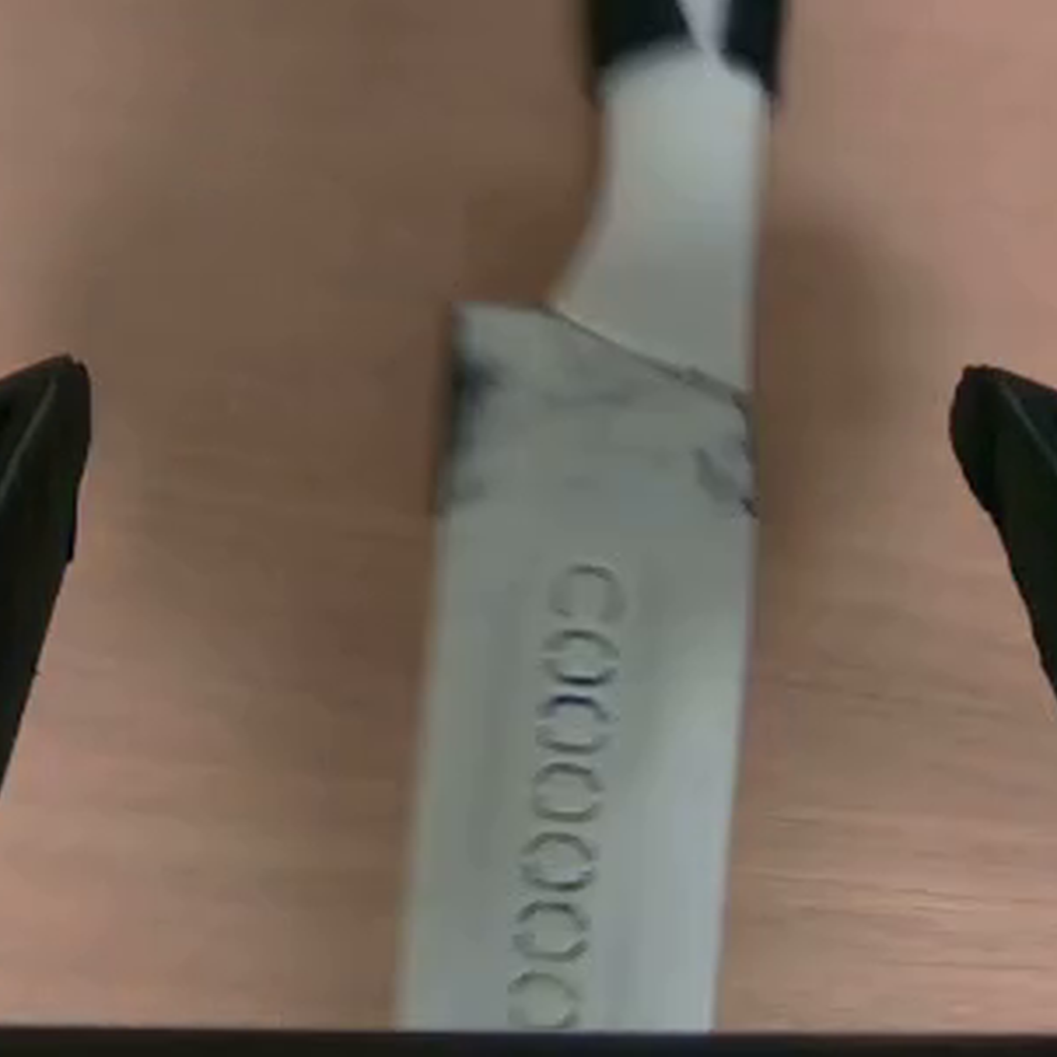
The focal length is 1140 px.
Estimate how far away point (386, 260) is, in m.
0.184
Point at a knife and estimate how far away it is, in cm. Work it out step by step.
Position in the image: (596, 481)
Endpoints: (452, 401), (749, 425)
Apparent size = sqrt((749 - 452)^2 + (425 - 401)^2) = 298 px
Actual size ≈ 4.6 cm
Depth = focal length * actual size / apparent size = 1140 * 4.6 / 298 = 17.6 cm
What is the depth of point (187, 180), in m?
0.187
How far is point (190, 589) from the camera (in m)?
0.174
